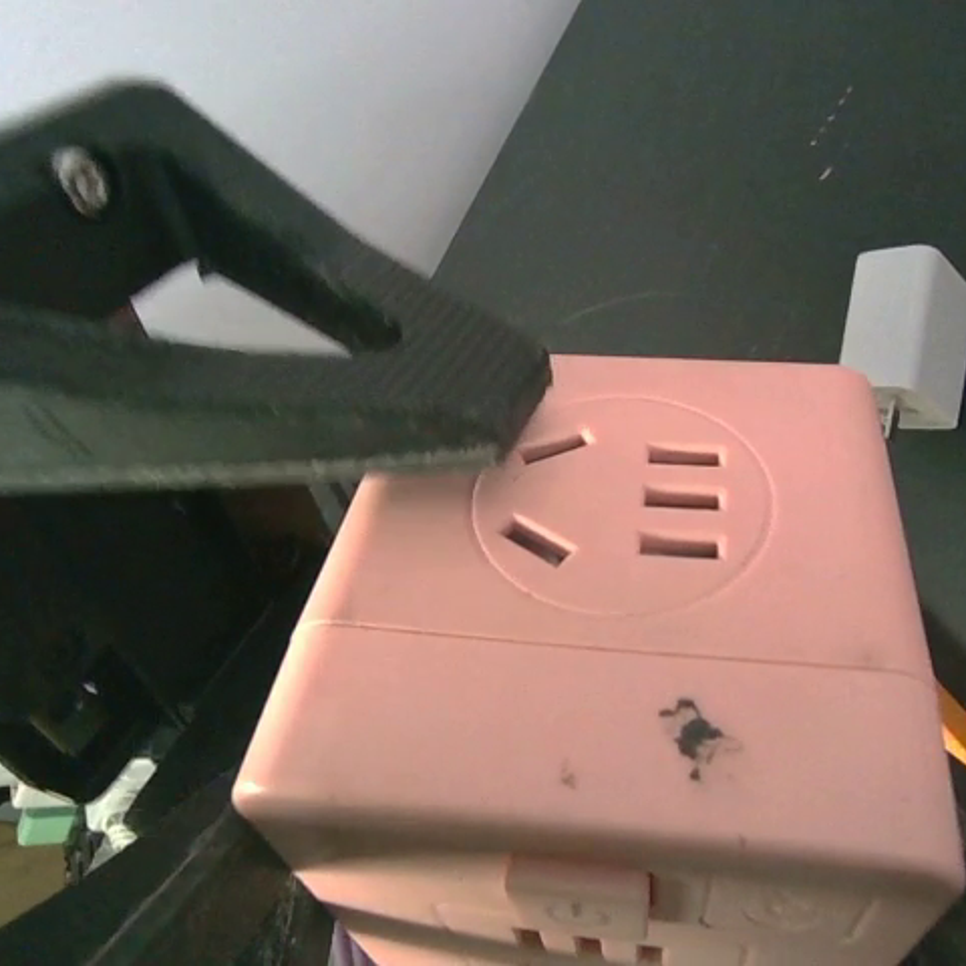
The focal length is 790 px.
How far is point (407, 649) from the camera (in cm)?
7.8
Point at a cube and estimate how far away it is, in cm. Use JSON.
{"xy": [618, 665], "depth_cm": 7.6}
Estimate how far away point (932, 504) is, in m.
0.29
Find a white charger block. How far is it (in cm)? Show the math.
Location: (912, 337)
Opposite edges: (893, 430), (922, 245)
Size in the image = √((922 - 893)² + (430 - 245)²) = 187 px
True size ≈ 6.6 cm
Depth = focal length × true size / size in the image = 790 × 6.6 / 187 = 27.9 cm
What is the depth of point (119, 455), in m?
0.08
